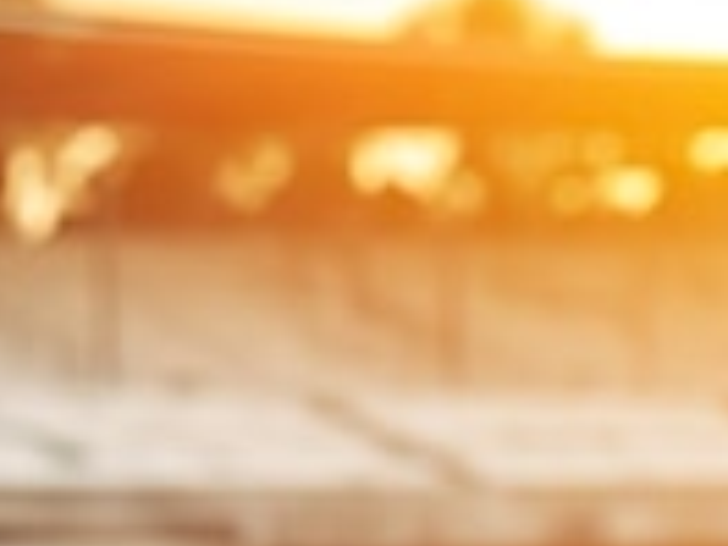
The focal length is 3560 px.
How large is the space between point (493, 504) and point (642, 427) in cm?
431

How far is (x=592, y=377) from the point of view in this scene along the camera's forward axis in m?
36.2

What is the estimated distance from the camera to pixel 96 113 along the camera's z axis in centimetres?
3016

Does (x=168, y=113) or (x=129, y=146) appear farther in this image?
(x=129, y=146)

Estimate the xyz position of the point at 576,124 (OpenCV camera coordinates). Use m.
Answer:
(1.83, -1.30, 31.34)

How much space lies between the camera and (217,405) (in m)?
32.6

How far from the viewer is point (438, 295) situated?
1485 inches

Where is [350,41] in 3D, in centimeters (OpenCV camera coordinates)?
(-11, -173, 2679)

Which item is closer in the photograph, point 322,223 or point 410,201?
point 322,223

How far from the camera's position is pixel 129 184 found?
42594 millimetres

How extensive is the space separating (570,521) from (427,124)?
380cm

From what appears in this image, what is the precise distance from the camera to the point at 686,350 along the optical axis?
36911mm

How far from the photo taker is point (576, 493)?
30.5m

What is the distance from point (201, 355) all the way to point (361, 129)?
3.75 meters

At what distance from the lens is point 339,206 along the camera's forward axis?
44769mm

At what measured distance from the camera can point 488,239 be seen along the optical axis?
38.4m

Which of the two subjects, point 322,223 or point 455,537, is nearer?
point 455,537

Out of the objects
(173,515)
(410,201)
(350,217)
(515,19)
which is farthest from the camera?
(515,19)

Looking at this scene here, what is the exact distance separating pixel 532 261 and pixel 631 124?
709 cm

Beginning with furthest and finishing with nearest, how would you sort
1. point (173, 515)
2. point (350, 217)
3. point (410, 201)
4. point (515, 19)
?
point (515, 19), point (410, 201), point (350, 217), point (173, 515)

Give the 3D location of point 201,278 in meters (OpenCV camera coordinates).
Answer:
(-1.66, 0.06, 36.40)

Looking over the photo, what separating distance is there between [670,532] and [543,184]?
71.1ft

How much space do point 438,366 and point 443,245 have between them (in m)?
1.90
